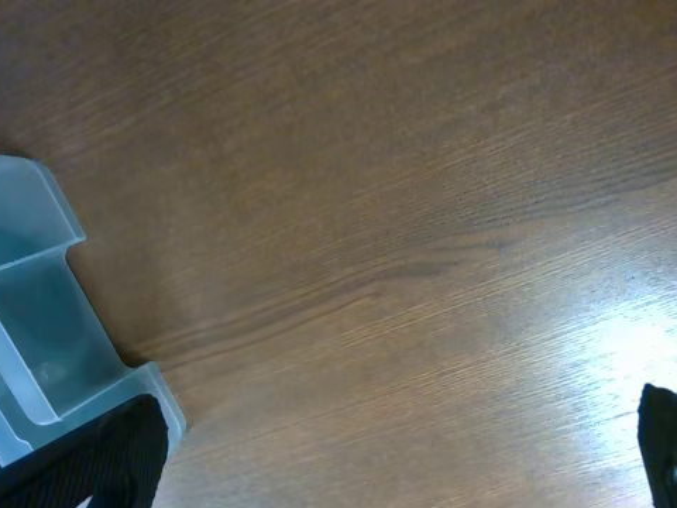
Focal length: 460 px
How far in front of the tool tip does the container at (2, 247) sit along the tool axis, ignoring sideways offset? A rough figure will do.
About 18 centimeters.

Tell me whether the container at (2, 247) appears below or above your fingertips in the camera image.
Above.

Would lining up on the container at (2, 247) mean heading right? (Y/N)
N.

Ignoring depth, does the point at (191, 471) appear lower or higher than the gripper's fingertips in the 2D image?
Lower.

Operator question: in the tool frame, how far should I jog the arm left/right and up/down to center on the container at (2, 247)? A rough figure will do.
Left 23 centimeters / down 4 centimeters.

